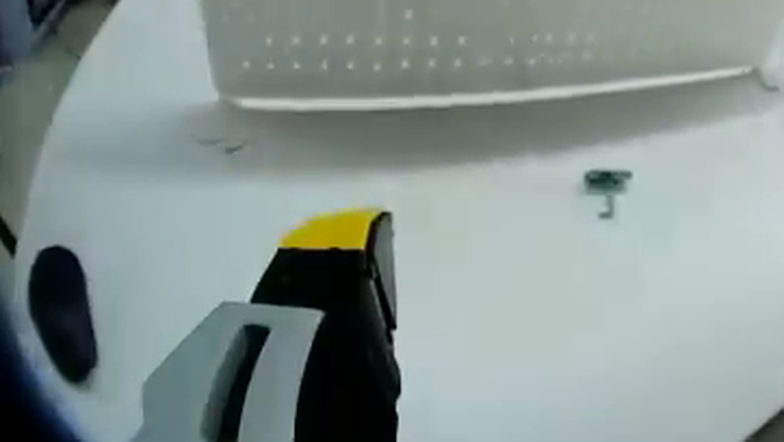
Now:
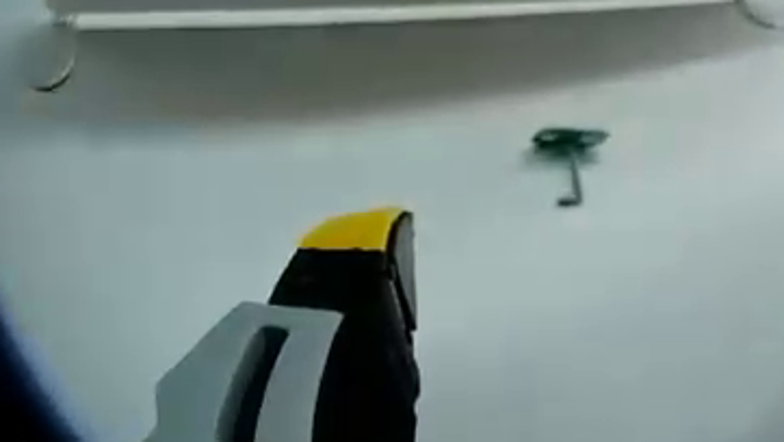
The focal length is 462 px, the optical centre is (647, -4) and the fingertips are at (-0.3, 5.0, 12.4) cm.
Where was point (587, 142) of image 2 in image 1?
[620, 183]
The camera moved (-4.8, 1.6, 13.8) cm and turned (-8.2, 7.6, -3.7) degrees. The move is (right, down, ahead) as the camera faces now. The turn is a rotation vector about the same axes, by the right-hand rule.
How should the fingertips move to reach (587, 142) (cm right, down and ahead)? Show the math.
In image 1: (620, 183)
Lens distortion: too large to triangulate
Depth ≈ 26.2 cm
Right of the camera ≈ -3.5 cm
Down from the camera ≈ 8.6 cm
From the fingertips = (right, down, depth) - fingertips = (-3.5, 8.6, 26.2) - (-0.3, 5.0, 12.4) = (-3.2, 3.6, 13.8) cm
Would the fingertips close on that exact spot? no
